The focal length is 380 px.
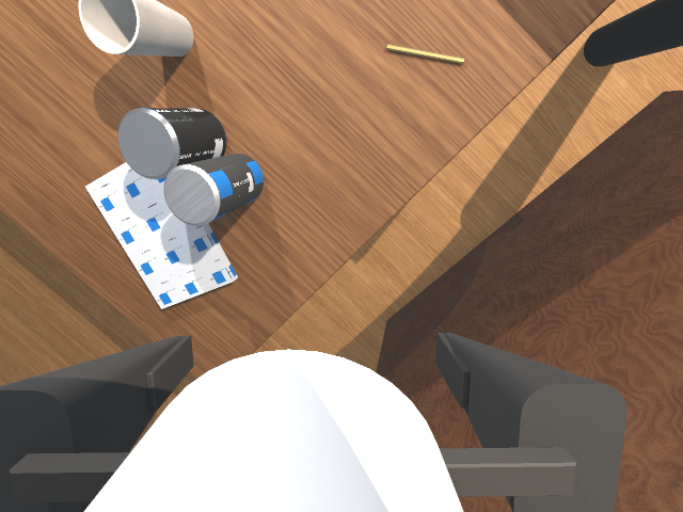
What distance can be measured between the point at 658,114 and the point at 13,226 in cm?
220.6

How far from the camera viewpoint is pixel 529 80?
0.40 metres

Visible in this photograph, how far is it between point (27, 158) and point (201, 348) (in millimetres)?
393

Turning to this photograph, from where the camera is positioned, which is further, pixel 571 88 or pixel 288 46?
pixel 571 88

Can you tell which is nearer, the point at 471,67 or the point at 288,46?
the point at 471,67

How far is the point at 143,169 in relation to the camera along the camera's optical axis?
415 mm

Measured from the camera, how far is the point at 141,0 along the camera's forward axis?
1.208 feet

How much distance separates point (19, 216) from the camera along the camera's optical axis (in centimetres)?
62.1

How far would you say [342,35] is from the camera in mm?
425

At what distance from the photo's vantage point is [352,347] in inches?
55.47

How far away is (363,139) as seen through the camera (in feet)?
1.51

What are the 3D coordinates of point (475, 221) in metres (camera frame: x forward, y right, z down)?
(1.152, 0.406, -0.105)

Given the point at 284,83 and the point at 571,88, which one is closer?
the point at 284,83

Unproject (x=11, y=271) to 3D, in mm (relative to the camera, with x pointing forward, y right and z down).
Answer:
(1661, -1444, 68)

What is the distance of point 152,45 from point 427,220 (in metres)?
0.92

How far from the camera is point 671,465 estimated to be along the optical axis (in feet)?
1.16

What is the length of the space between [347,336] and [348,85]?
107.6 cm

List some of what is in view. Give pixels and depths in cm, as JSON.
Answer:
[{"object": "can", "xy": [212, 188], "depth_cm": 39.2}, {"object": "book", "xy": [160, 238], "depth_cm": 55.7}, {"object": "cup", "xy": [121, 26], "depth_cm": 41.5}]
